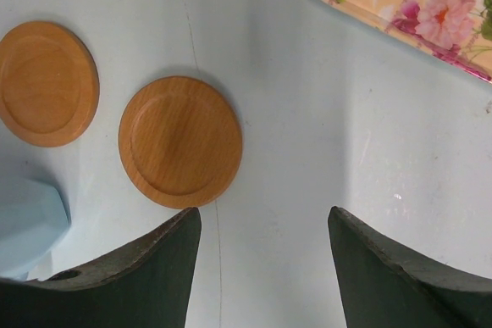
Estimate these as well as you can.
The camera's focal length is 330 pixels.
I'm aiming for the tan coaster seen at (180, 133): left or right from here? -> Left.
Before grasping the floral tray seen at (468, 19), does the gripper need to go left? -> No.
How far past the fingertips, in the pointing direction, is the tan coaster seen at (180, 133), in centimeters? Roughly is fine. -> 8 centimeters.
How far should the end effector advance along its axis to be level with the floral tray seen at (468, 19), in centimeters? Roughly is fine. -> 10 centimeters.
